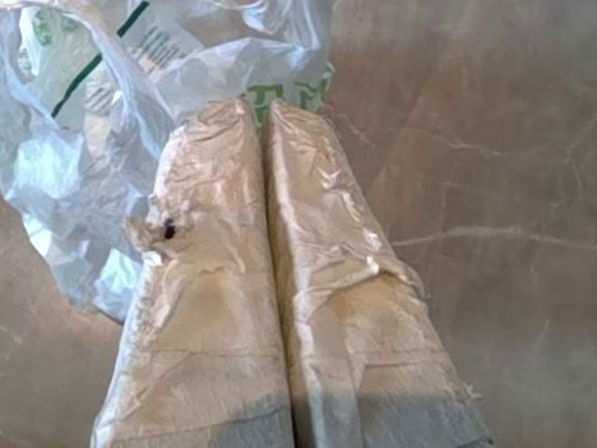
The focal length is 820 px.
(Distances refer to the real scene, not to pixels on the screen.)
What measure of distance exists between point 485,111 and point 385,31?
11.2 centimetres

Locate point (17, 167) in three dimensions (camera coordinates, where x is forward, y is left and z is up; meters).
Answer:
(0.523, 0.186, 0.037)

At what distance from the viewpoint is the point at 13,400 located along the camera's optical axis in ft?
2.061

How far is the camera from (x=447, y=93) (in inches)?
29.10

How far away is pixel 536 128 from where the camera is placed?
0.742 m

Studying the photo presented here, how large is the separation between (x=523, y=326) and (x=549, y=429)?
0.264 feet

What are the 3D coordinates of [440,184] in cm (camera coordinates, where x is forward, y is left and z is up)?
(71.8, -11.6, 3.4)

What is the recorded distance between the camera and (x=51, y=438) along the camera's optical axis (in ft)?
2.052

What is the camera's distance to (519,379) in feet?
2.246

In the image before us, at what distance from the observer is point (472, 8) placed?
0.762 meters

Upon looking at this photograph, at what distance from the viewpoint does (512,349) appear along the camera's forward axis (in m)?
0.691

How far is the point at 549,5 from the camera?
0.773 metres

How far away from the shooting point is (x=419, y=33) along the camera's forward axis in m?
0.749

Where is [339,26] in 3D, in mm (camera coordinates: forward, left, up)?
(741, -34, 178)
